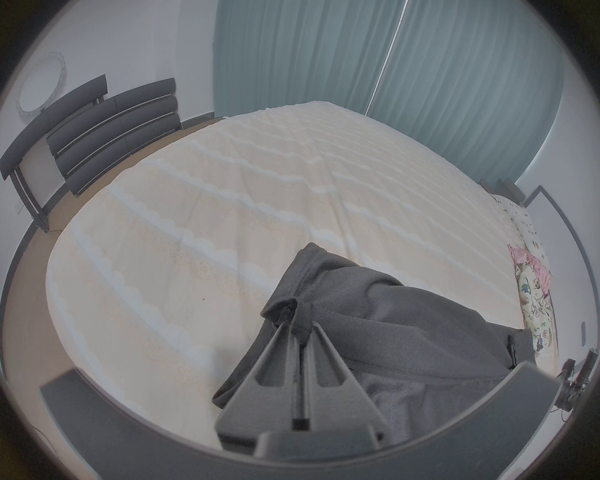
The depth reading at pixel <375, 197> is 25.2 centimetres.
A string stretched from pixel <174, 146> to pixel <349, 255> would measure 34.7 centimetres.
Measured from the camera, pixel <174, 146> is 22.8 centimetres away.
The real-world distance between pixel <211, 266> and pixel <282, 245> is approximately 7.1 centimetres.
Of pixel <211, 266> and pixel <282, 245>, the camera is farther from pixel <282, 245>.
